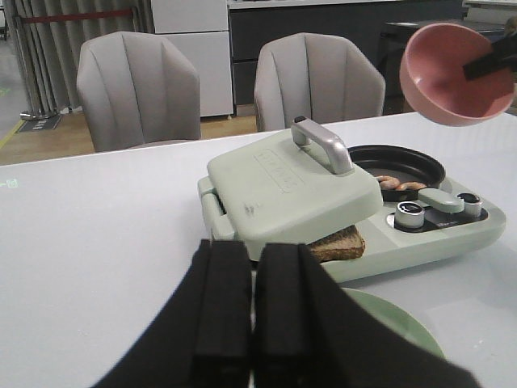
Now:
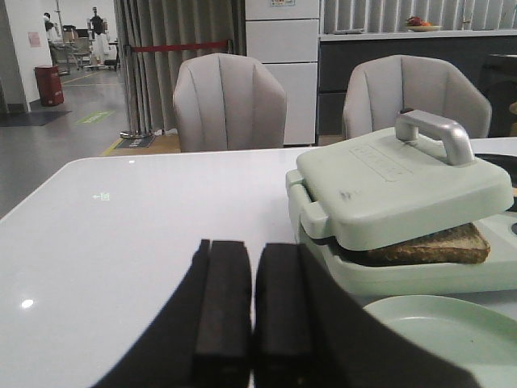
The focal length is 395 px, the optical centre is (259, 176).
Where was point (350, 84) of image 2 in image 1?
[259, 64]
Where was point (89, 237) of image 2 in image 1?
[1, 264]
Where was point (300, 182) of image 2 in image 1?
[211, 191]
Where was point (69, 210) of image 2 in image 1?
out of view
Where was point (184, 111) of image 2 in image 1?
[91, 96]
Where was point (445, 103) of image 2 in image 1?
[346, 79]
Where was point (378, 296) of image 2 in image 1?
hidden
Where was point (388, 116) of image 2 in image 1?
[296, 95]
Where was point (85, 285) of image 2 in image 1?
[5, 319]
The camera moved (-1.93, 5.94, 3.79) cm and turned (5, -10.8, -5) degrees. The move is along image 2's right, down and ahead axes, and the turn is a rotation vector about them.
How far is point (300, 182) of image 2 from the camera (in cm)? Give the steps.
Match in image 1: (211, 191)
Lens distortion: small
With the camera's turn undone = (211, 191) rotated by (-5, 10.8, 5) degrees = (283, 225)
Parallax in y = 225 - 182 = 43 px
Pixels from centre = 225 - 176 = 49 px
Depth = (focal length * move down - pixels from centre * move ahead) / parallax = (395 * 5.94 - 49 * 3.79) / 43 = (2346.3 - 185.71) / 43 = 2160.59 / 43 = 50.2 cm
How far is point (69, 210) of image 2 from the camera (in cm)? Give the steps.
Match in image 1: out of view, so can't triangulate
Estimated depth ≈ 62.9 cm
